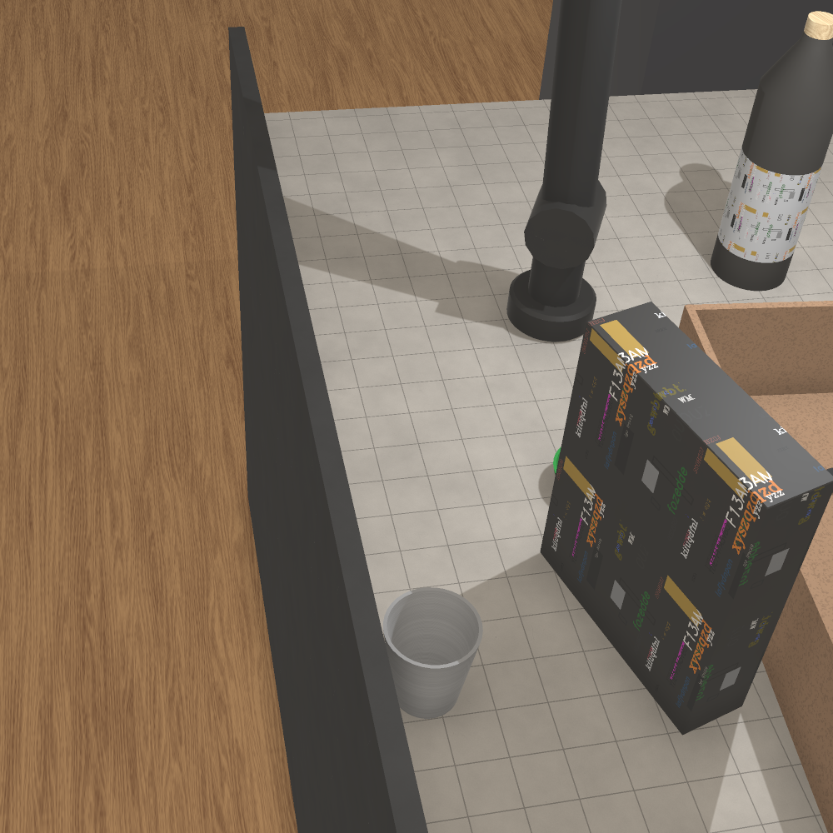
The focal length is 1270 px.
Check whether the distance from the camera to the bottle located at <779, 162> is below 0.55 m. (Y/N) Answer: N.
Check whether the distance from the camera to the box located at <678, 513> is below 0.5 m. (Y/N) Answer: N.
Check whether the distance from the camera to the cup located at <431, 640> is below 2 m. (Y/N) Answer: Y.
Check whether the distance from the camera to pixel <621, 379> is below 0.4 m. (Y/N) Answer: N.
